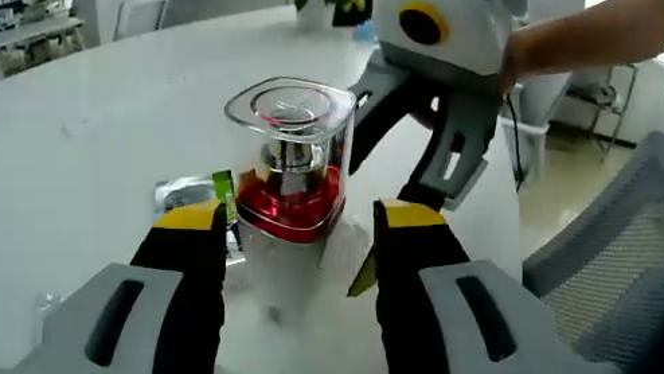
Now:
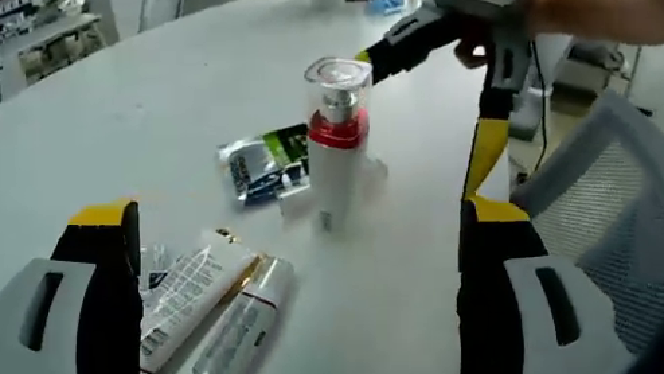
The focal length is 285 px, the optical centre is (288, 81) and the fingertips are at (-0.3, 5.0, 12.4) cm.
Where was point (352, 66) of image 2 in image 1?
[319, 96]
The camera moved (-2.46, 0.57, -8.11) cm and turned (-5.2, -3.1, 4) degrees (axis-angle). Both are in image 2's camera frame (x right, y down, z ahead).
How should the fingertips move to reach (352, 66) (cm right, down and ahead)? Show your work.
Same point in image 1: (319, 96)
Lens distortion: too large to triangulate
Estimated depth ≈ 18.1 cm
Right of the camera = (x - centre x) * depth / focal length = (352 - 288) * 18.1 / 285 = 4.1 cm
Down from the camera = (y - centre y) * depth / focal length = (66 - 81) * 18.1 / 285 = -1.0 cm
Offset = (right, down, depth) - fingertips = (4.1, -1.0, 18.1) - (-0.3, 5.0, 12.4) = (4.4, -6.0, 5.7) cm
Between the fingers? no
